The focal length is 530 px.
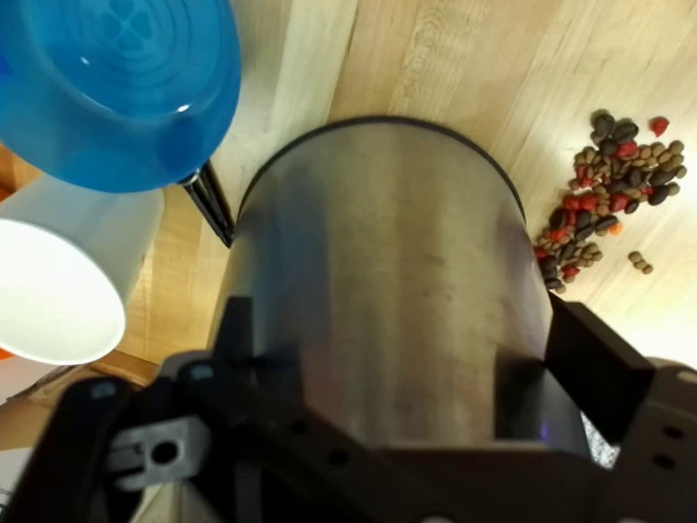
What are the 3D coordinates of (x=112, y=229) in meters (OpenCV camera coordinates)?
(-0.100, -0.013, 0.219)

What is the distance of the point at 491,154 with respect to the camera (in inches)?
10.12

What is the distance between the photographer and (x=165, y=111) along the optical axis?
25.0 centimetres

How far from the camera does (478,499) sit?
0.085m

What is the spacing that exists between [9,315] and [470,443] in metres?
0.198

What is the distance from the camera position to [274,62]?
235 mm

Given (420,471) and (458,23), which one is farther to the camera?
(458,23)

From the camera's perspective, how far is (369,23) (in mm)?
224

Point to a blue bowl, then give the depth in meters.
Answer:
(94, 87), 0.246 meters

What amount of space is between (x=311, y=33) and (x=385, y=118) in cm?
4.8

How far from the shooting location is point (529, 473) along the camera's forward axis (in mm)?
92

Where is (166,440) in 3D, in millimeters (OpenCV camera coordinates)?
(-37, 37, 107)

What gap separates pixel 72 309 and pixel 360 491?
0.598ft

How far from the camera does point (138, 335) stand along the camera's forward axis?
345 mm

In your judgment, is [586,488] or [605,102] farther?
[605,102]

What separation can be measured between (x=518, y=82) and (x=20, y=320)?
0.782ft

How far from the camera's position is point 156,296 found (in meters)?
0.324

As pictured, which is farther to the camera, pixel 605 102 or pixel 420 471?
pixel 605 102
